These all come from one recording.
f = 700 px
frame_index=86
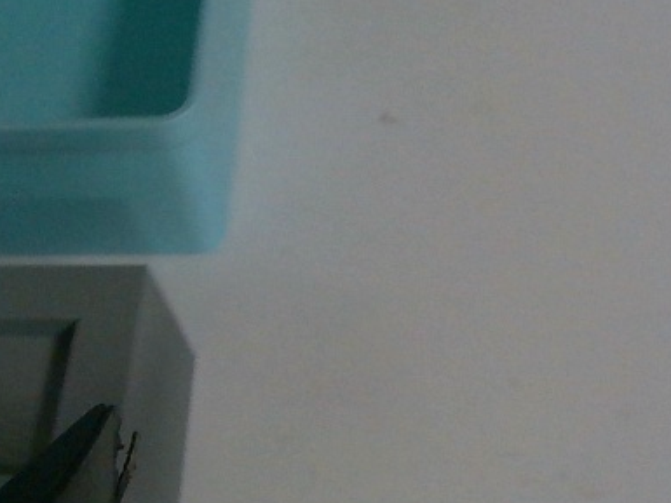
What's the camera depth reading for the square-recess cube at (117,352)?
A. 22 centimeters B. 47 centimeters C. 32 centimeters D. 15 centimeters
A
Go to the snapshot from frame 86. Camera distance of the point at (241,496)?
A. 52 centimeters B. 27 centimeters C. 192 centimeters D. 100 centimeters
B
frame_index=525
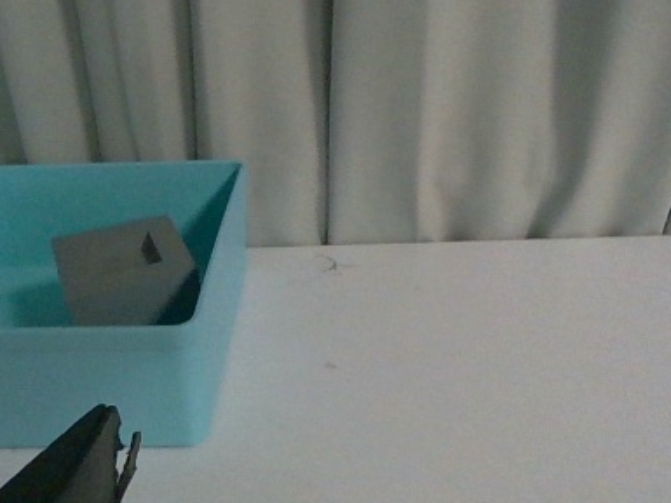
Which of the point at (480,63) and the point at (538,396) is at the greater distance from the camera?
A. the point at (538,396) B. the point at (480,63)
B
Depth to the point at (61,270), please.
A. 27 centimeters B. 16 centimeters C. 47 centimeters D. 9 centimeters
C
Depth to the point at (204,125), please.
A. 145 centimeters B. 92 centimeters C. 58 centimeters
C
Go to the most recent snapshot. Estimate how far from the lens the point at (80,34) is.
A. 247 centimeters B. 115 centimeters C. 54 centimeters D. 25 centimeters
C
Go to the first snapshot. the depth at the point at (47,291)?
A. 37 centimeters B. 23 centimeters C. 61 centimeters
B
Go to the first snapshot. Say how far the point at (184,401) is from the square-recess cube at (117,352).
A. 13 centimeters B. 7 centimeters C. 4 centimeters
B
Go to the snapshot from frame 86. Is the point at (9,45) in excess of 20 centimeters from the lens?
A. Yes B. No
A
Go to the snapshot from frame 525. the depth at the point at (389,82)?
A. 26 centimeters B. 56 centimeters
B
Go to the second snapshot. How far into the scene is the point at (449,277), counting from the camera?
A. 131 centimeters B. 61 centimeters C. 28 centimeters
B
